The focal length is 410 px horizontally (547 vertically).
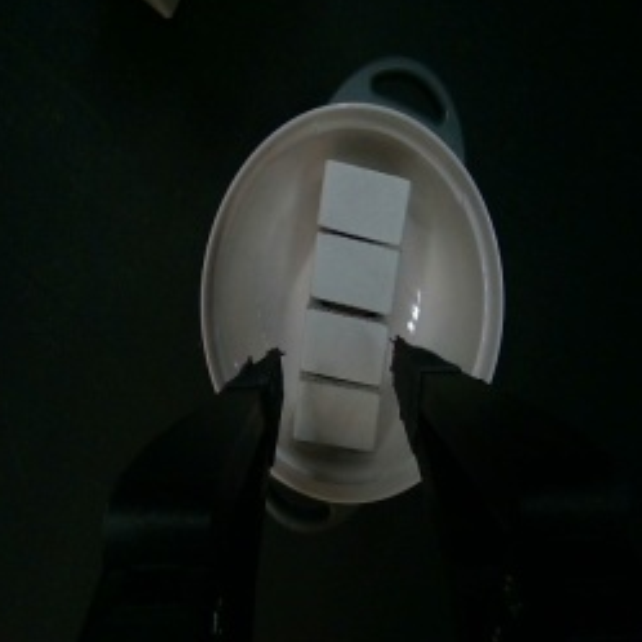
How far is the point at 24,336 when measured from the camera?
21.1cm

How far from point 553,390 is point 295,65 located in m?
0.18

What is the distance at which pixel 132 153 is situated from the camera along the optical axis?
0.661 ft

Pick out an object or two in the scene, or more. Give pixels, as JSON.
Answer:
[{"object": "white pot", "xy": [261, 256]}]

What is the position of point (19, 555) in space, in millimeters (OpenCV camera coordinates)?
(-166, 97, 221)

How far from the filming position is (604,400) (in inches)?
8.10

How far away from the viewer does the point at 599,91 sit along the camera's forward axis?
193 millimetres

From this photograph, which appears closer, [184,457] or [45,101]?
[184,457]

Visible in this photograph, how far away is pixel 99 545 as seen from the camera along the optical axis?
0.720 feet

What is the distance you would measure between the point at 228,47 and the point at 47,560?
0.23m

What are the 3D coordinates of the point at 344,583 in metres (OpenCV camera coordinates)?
(0.012, 0.106, 0.217)

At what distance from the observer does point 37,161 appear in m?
0.20

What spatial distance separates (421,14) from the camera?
19.2cm

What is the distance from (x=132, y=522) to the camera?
7.2 cm

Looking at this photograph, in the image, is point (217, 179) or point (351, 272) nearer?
point (351, 272)

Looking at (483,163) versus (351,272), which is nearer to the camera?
(351,272)

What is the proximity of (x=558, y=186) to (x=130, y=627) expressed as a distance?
216 millimetres

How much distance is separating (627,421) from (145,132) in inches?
10.56
